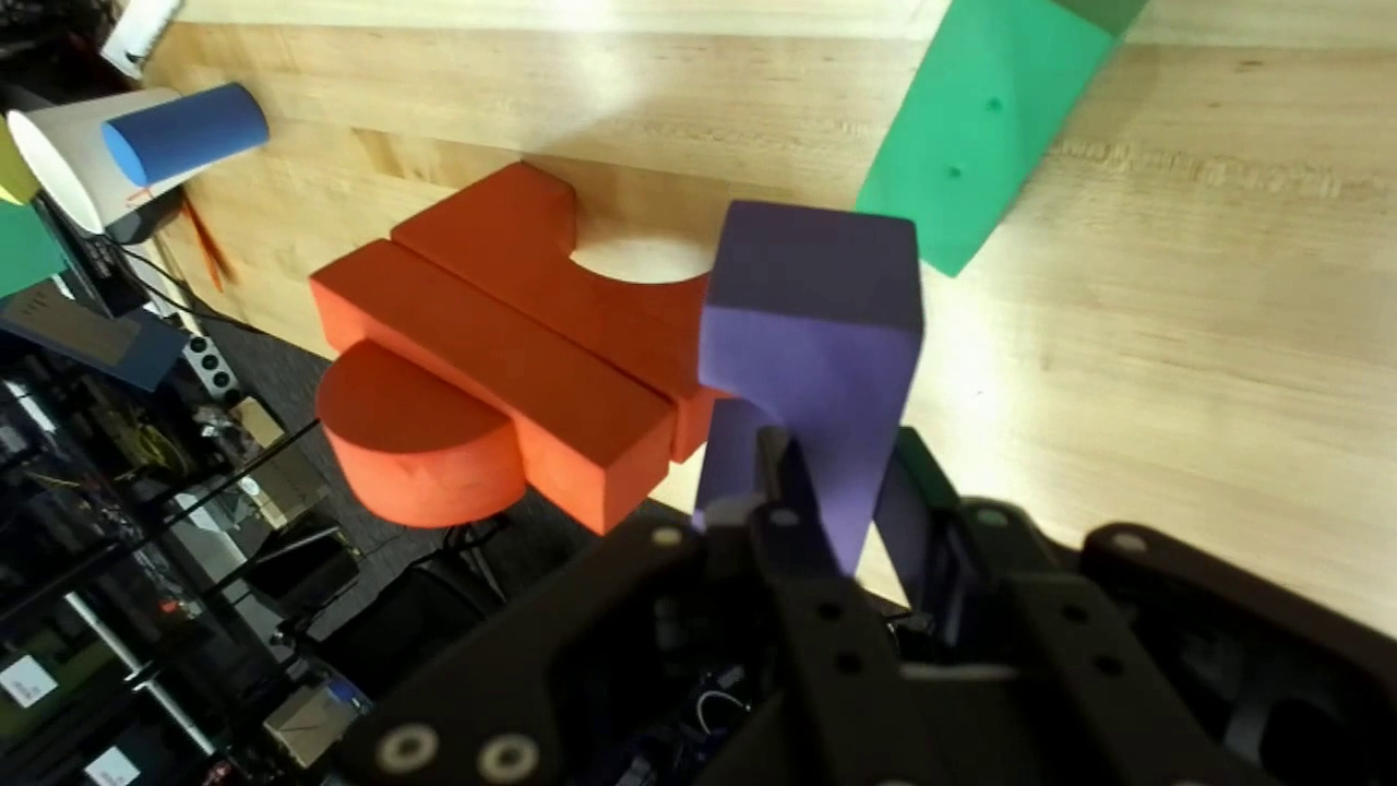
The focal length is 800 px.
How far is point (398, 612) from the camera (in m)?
2.133
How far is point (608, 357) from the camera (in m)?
0.275
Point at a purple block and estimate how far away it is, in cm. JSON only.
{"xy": [813, 328], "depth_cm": 14.5}
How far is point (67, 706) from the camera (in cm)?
393.7
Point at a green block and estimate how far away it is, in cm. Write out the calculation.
Position in the image: (994, 120)
Endpoints: (923, 58), (1051, 142)
Apparent size = √((1051 − 923)² + (142 − 58)²) = 153 px
Physical size ≈ 3.7 cm
Distance = focal length × physical size / apparent size = 800 × 3.7 / 153 = 19.3 cm
